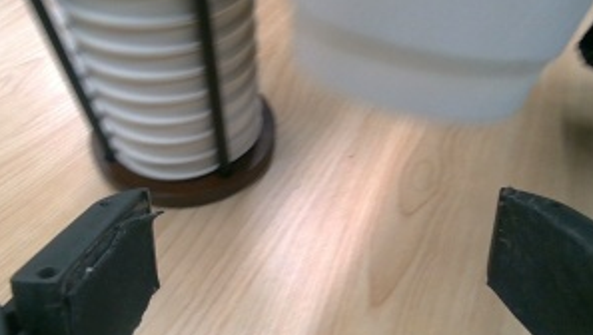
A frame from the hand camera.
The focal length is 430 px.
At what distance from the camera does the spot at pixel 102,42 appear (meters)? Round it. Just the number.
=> 0.17
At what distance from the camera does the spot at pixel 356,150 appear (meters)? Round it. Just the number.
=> 0.26
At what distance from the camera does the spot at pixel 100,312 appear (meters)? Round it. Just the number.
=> 0.07
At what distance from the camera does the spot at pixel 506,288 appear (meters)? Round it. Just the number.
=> 0.09
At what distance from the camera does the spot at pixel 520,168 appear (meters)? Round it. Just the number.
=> 0.26
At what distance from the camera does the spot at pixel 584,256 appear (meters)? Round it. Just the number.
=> 0.07
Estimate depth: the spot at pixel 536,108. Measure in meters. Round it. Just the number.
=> 0.29
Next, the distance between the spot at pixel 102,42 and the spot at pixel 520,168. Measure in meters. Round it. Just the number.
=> 0.23
